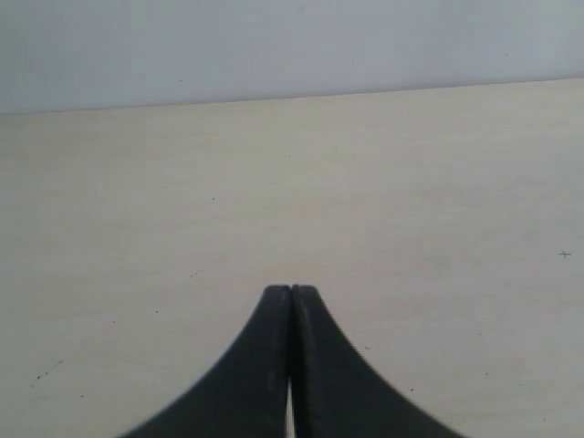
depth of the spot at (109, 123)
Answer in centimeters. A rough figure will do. 60 centimeters.
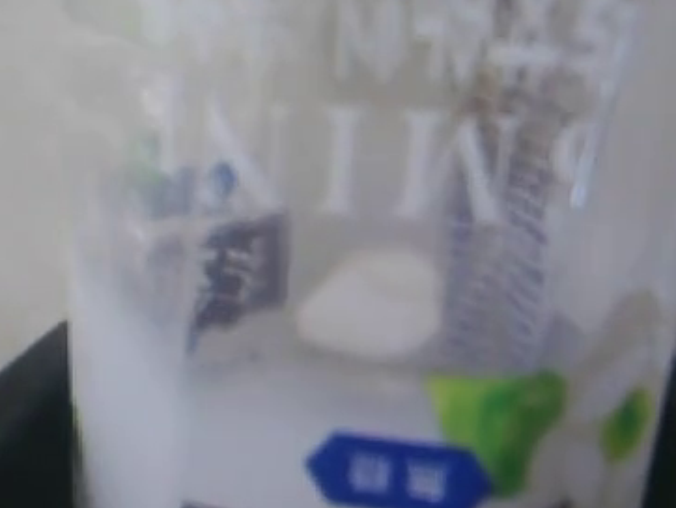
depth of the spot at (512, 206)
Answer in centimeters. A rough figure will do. 7 centimeters.
